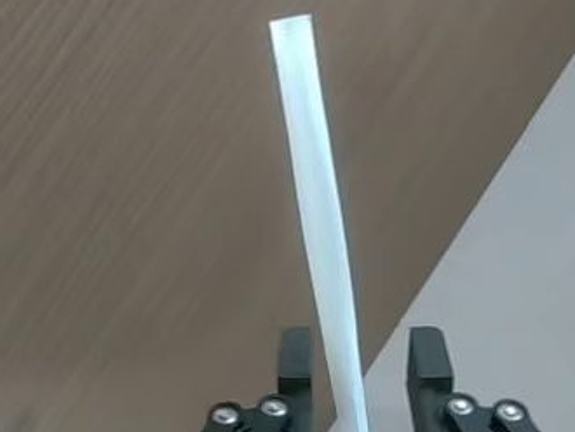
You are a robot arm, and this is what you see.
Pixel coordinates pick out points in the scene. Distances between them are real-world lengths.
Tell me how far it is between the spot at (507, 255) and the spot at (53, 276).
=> 52.2 centimeters
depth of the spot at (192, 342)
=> 49.6 centimeters
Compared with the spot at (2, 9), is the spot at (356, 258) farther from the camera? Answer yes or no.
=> yes
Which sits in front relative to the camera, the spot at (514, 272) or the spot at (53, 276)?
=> the spot at (53, 276)
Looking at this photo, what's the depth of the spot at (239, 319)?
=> 52.8 centimeters
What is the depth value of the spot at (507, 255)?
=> 74.1 centimeters
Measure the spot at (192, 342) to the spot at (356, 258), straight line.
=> 18.4 centimeters
